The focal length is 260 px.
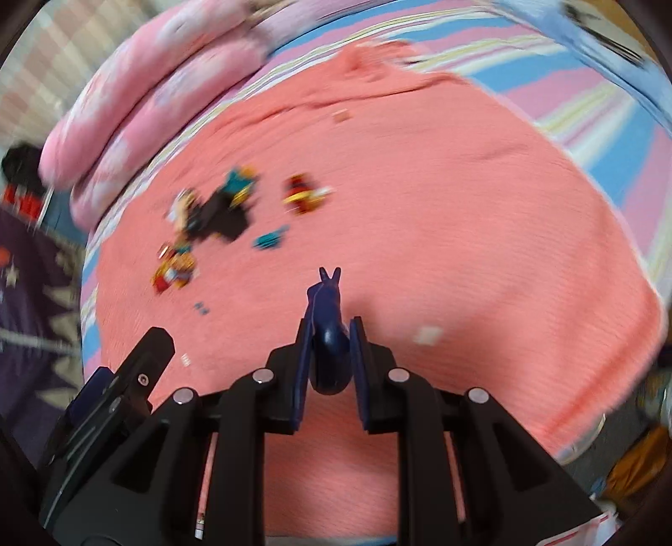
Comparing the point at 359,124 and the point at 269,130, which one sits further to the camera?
the point at 269,130

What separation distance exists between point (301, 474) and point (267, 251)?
241 millimetres

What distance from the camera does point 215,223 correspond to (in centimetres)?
28.2

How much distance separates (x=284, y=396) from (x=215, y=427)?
2.6 cm

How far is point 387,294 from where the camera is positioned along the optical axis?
22.4cm

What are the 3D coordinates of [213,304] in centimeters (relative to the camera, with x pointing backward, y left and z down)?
(-29.5, 14.8, 4.7)

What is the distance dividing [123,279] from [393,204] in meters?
0.500

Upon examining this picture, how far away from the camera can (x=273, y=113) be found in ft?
1.187

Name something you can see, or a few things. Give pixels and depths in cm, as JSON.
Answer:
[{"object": "coral blanket", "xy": [420, 235], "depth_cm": 23.3}, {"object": "black box", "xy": [223, 214], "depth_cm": 27.9}]

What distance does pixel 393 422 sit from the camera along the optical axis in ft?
0.217

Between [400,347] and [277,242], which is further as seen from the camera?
[277,242]

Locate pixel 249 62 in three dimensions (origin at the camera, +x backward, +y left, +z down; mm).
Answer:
(-440, 194, -472)

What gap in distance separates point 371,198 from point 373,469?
26.1cm

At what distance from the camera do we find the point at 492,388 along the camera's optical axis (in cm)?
15.7

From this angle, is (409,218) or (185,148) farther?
(185,148)

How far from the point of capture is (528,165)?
0.214m

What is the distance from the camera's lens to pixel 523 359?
155 millimetres

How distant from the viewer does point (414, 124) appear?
0.280m
